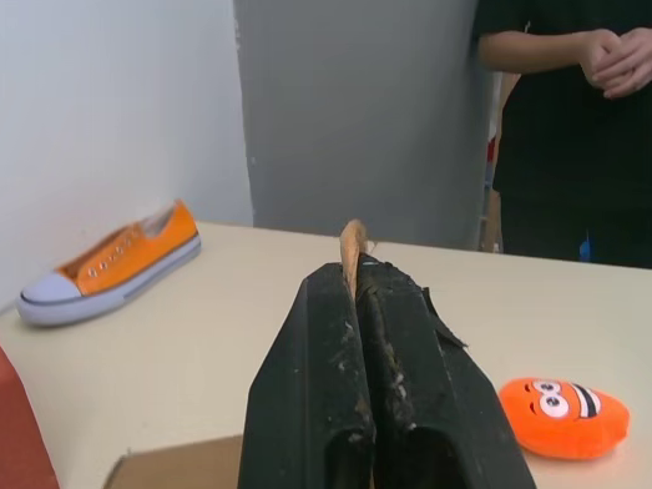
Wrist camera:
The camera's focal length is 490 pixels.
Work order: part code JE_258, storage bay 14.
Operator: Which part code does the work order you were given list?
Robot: JE_258
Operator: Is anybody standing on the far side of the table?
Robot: Yes, someone in dark clothing is standing there.
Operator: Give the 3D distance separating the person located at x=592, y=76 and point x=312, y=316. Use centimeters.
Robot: 86.8
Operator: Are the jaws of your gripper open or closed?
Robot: They are closed, or very nearly so, with something tan pinched at the tip.
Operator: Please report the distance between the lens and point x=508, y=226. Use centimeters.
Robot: 106.5
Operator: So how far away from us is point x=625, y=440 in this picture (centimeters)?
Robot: 36.3
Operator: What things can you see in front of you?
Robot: I can see an orange sneaker, an orange toy with a cartoon face, a piece of brown cardboard, part of a red object, a pale table and a person in dark clothes.
